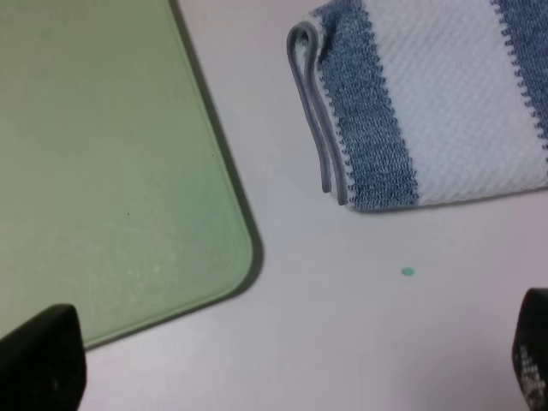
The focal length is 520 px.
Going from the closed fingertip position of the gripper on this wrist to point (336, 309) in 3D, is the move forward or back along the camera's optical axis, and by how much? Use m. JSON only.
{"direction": "forward", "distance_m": 0.240}

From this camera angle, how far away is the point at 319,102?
36.1 centimetres

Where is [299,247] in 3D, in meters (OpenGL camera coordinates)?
(0.015, -0.028, -0.376)

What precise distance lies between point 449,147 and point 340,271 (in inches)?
4.42

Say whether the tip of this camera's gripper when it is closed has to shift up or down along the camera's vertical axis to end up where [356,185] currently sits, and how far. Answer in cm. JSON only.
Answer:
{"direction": "up", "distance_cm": 4.6}

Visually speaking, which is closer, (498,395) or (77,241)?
(498,395)

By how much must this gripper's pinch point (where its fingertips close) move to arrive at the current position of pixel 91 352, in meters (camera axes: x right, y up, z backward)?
(-0.038, 0.004, 0.027)

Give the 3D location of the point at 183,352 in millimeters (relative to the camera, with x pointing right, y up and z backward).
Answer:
(-67, -101, -370)

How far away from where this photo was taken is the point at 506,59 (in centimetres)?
35.3

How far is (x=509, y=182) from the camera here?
0.352 metres

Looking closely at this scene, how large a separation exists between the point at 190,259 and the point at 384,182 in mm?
151

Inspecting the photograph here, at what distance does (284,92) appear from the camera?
0.403 meters

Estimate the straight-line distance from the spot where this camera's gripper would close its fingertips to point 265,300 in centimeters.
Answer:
24.9

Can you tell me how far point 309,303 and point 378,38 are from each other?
7.54 inches

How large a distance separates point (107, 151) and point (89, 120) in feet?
0.105

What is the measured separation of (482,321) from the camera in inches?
4.29

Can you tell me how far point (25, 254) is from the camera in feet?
1.309

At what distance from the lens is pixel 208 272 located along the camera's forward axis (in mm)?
379

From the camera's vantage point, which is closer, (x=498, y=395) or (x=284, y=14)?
(x=498, y=395)

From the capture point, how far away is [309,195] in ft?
1.257

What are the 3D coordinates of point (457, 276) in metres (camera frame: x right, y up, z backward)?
(0.123, -0.046, -0.359)

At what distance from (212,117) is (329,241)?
0.133 metres

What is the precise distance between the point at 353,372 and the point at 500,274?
120 millimetres

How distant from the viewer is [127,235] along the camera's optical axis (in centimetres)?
39.3
